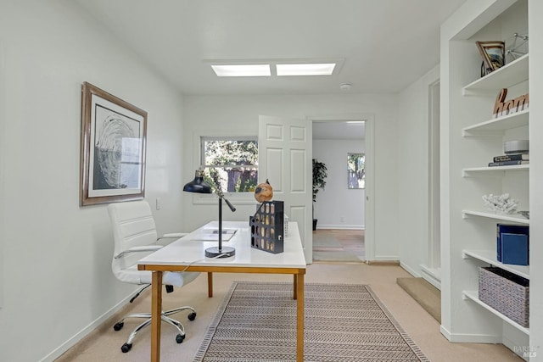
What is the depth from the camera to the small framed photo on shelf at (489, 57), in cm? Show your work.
Edge pixels: (489, 41), (489, 72)
True size parallel to the image plane ≈ 20.9 cm
Size in the image = 72 - 41 = 31 px
Focal length ≈ 280 px
Distance = focal length · true size / size in the image = 280 · 20.9 / 31 = 188.8 cm
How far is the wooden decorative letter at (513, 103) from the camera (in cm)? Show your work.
Edge pixels: (494, 102), (529, 102)
True size parallel to the image plane ≈ 21.4 cm
Size in the image = 529 - 494 = 35 px
Distance = focal length · true size / size in the image = 280 · 21.4 / 35 = 171.2 cm
